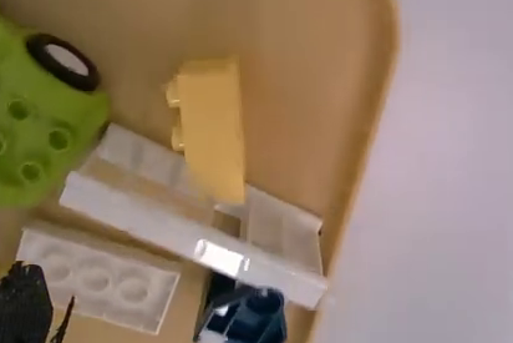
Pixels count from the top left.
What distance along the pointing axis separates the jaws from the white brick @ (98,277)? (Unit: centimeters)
8.4 cm
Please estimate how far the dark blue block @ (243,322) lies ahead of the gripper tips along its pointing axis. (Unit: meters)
0.064 m
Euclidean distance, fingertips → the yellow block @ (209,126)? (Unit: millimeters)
87 mm
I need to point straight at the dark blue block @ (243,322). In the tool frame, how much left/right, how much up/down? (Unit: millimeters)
Left by 14 mm, down by 82 mm
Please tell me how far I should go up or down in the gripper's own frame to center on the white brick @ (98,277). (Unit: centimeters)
Down by 7.9 cm
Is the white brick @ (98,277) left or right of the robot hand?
Left
